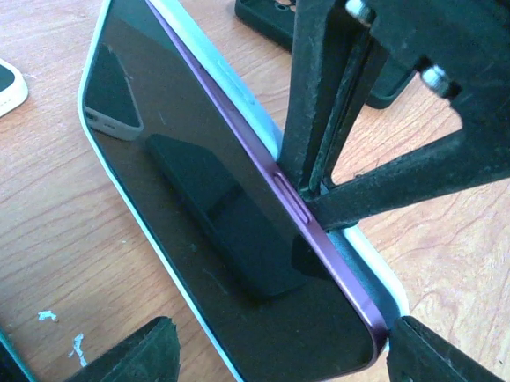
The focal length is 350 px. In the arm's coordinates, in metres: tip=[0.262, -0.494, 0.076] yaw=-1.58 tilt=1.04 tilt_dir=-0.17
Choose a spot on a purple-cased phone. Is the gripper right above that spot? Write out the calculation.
Purple-cased phone: pixel (314, 233)
Where the gripper would land: (261, 358)
Error right in the picture ≈ 0.005 m
Error up in the picture ≈ 0.024 m
Picture right, in the arm's axes = (cos(yaw), sin(yaw)) = (cos(-1.58), sin(-1.58)) = (-0.009, -1.000)
Picture up, in the arm's axes = (-sin(yaw), cos(yaw)) = (1.000, -0.009)
Move = error right × picture right + error up × picture up = 0.005 × (-0.009, -1.000) + 0.024 × (1.000, -0.009) = (0.024, -0.005) m
Target = tip + move = (0.262, -0.494) + (0.024, -0.005) = (0.286, -0.499) m
Distance to move = √(0.024² + (-0.005)²) = 0.025 m
Lined up (within 0.02 m)? 0.025 ≥ 0.02, so no
